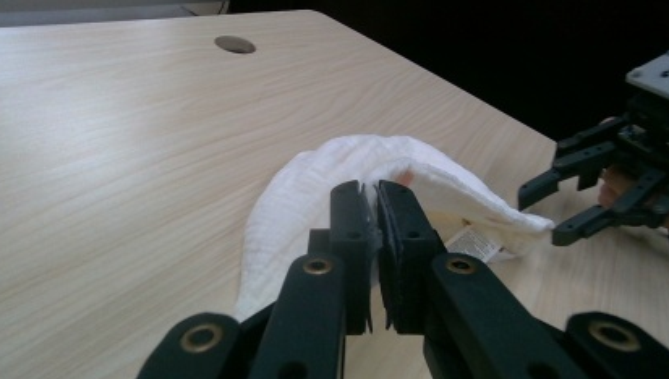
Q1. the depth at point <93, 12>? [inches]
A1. around 49.0 inches

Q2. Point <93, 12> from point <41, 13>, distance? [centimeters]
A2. around 15.6 centimeters

